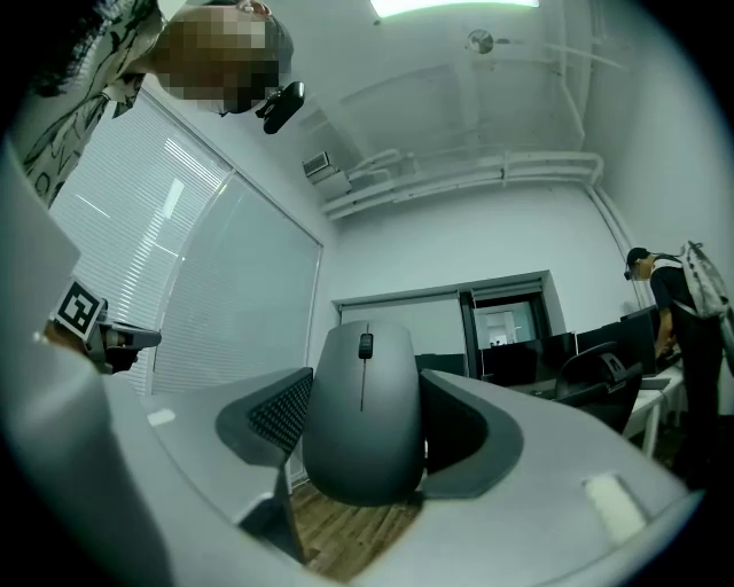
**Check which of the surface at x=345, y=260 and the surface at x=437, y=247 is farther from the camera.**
the surface at x=345, y=260

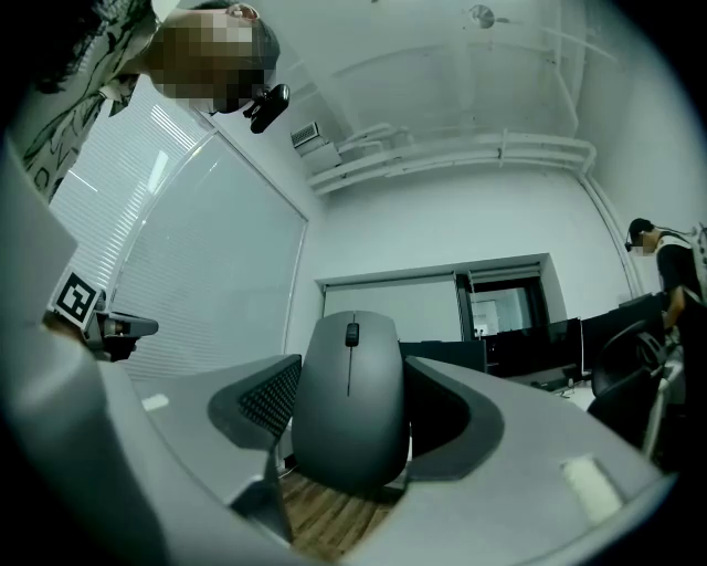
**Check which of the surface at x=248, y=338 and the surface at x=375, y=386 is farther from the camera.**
the surface at x=248, y=338

